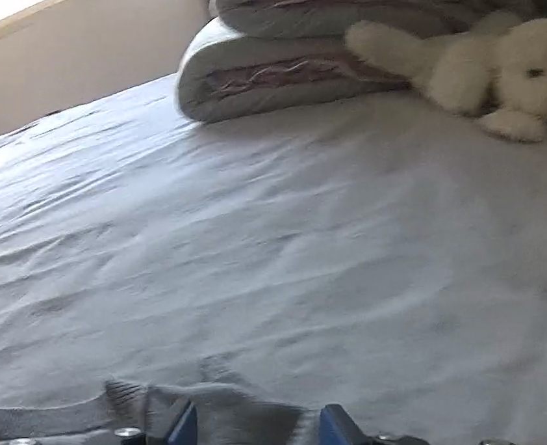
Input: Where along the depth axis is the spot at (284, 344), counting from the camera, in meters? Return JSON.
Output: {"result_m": 0.253}
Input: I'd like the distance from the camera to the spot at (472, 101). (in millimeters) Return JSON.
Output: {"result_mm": 480}
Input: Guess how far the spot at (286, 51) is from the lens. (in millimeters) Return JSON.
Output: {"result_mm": 674}
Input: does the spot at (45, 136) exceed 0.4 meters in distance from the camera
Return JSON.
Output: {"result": true}
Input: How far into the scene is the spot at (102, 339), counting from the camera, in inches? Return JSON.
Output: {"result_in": 11.6}
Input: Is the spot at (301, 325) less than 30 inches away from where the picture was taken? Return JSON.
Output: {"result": true}
